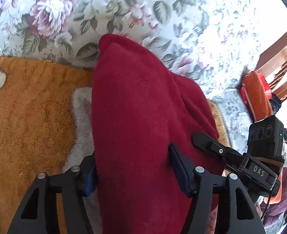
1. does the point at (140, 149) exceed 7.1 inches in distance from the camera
nope
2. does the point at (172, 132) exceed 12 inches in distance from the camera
nope
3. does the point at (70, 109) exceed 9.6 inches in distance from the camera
nope
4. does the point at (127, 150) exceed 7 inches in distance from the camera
nope
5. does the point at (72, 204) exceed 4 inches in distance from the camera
nope
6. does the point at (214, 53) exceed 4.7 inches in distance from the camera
yep
